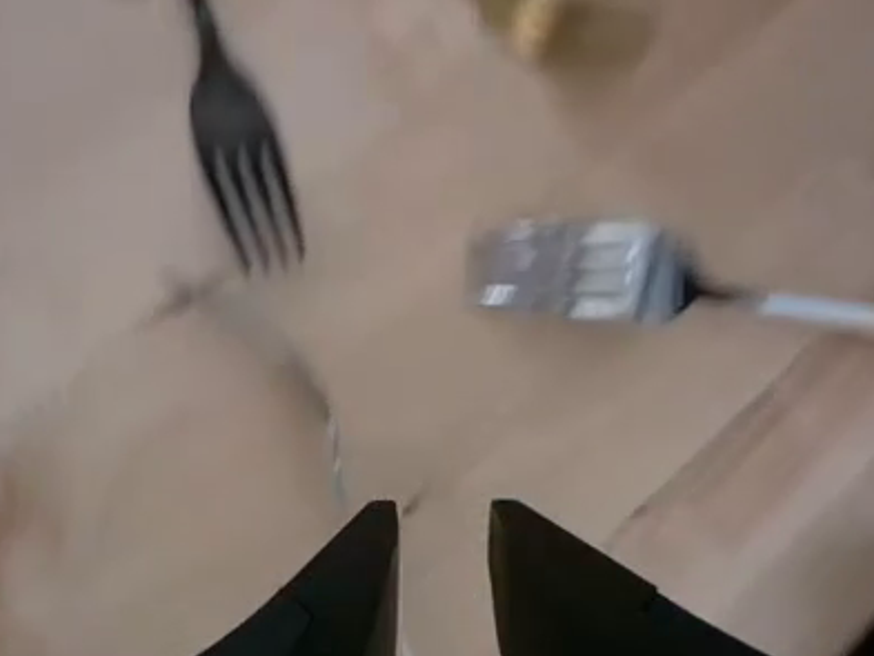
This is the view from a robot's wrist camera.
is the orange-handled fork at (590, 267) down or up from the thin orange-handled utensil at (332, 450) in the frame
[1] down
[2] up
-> 2
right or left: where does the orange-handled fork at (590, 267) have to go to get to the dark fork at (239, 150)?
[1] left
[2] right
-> 1
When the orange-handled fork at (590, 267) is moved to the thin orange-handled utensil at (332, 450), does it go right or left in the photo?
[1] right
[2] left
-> 2
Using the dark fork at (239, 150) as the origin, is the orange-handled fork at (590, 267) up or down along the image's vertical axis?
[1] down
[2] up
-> 1
